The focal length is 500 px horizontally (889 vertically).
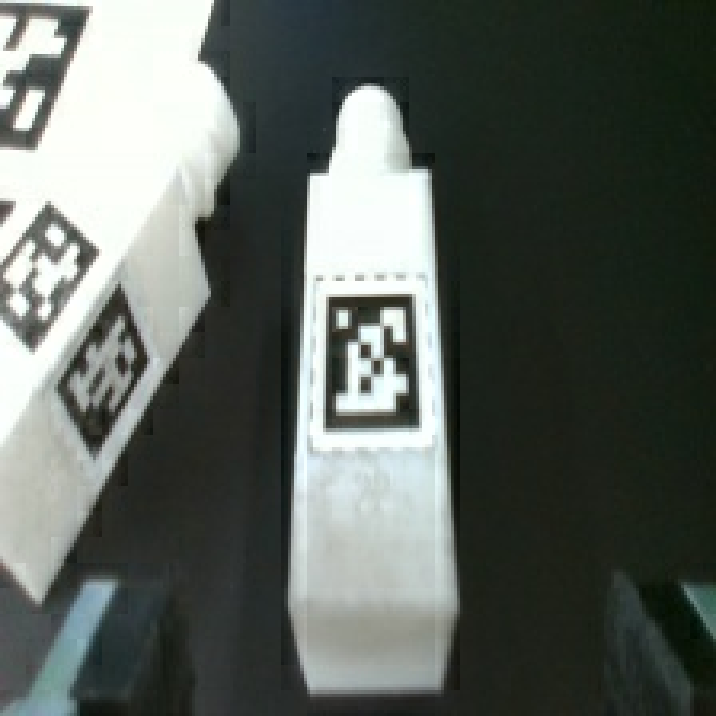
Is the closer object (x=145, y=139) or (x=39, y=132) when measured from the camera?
(x=145, y=139)

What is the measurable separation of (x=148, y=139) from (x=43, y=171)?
6.6 centimetres

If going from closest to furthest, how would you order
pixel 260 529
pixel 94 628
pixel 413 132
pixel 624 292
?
pixel 94 628 → pixel 260 529 → pixel 624 292 → pixel 413 132

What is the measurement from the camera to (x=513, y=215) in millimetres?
162

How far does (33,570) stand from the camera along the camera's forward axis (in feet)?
0.392

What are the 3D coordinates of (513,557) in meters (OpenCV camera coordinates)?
(0.037, 0.028, 0.124)

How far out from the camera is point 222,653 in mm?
118

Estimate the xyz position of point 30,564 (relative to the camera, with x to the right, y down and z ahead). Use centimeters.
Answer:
(-7.8, 2.8, 11.8)

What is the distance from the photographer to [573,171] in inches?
6.61

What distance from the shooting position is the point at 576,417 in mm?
136

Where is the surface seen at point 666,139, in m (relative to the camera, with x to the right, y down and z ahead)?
(0.103, -0.041, 0.172)

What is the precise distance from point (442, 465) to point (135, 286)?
82 mm

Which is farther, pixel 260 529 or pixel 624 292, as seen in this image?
pixel 624 292

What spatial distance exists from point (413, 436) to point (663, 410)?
0.079 meters

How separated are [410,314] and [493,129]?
0.083 metres

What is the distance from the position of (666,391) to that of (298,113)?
0.127 metres

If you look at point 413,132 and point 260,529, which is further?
point 413,132

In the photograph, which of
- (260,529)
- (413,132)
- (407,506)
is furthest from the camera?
(413,132)

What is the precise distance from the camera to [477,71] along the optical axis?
18.7cm

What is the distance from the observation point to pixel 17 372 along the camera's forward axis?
0.364ft

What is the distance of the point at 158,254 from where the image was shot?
0.133 meters

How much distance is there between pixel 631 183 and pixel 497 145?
0.043 m

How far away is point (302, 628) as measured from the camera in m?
0.094
